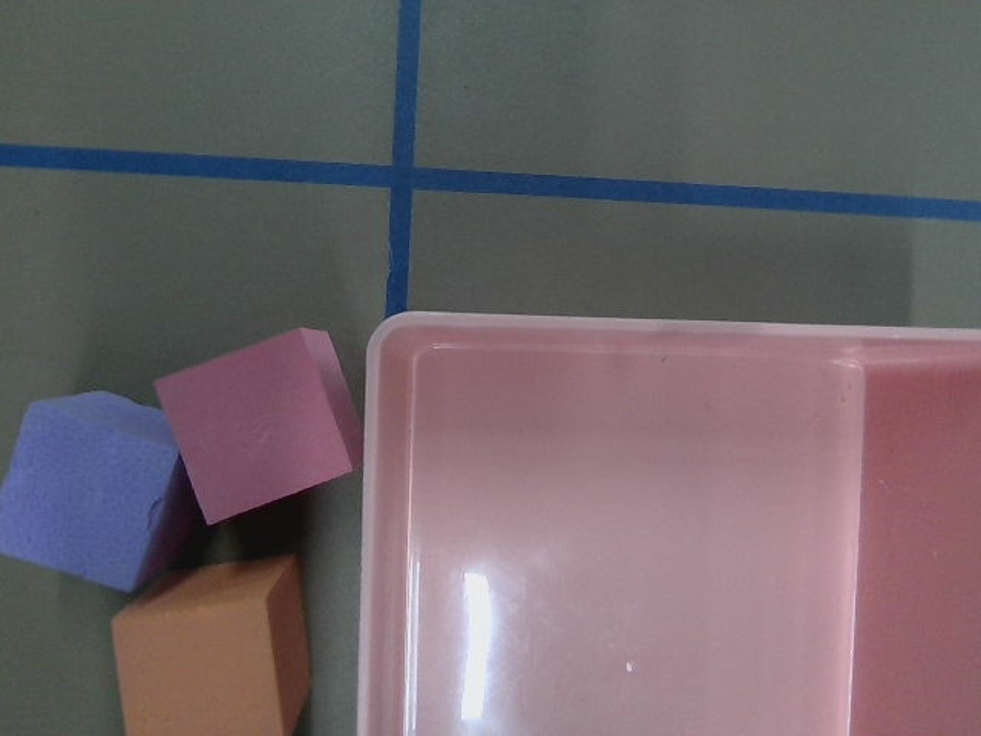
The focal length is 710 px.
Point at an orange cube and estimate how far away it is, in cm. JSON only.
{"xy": [212, 658], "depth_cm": 27.7}
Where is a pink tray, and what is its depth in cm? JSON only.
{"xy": [641, 528], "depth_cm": 34.5}
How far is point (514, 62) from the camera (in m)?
0.34
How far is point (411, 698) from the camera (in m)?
0.34
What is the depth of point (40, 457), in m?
0.27
